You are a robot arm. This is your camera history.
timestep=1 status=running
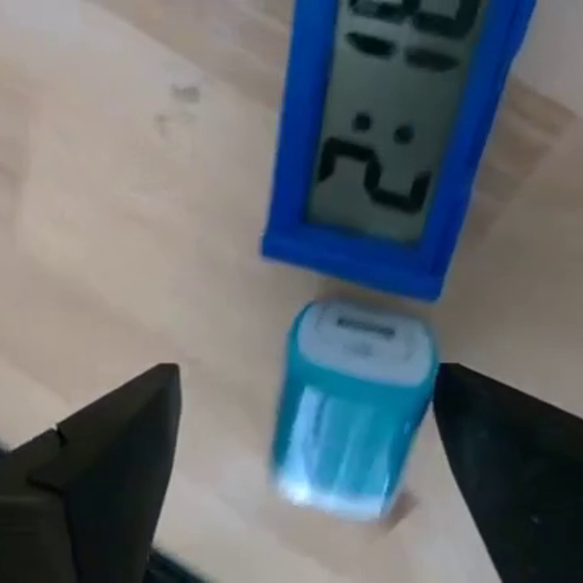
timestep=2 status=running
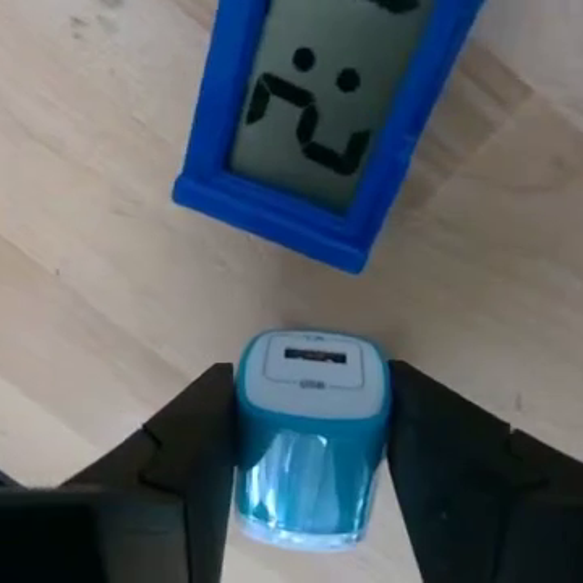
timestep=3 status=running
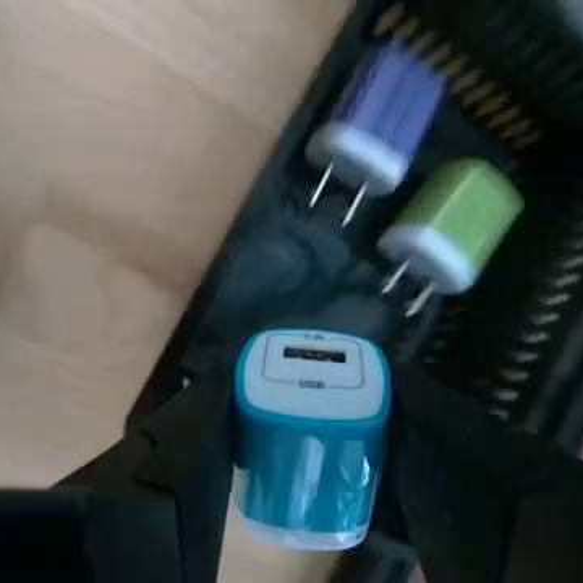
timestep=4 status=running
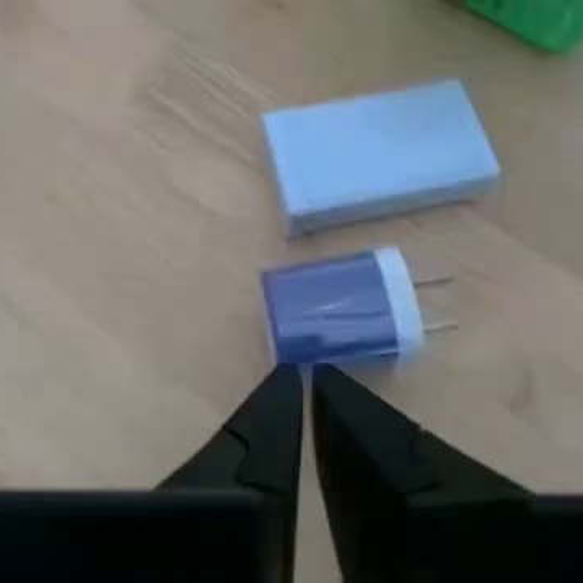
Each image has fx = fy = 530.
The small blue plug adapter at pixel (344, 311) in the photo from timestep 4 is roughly one inch across.
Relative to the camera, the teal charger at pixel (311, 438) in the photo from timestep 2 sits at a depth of three inches.
